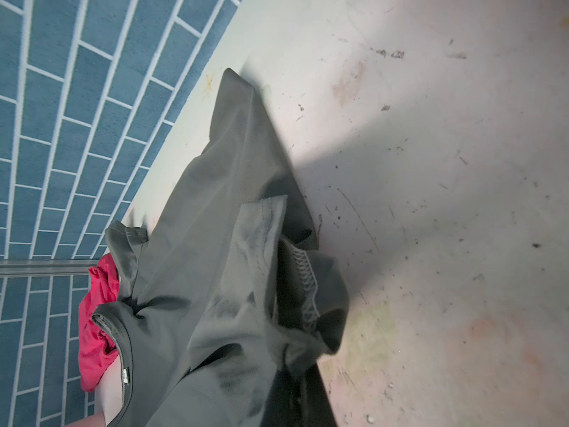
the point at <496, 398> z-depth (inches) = 4.0
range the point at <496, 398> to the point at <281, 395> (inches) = 4.2
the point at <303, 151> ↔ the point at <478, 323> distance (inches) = 6.1
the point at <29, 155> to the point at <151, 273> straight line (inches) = 11.3
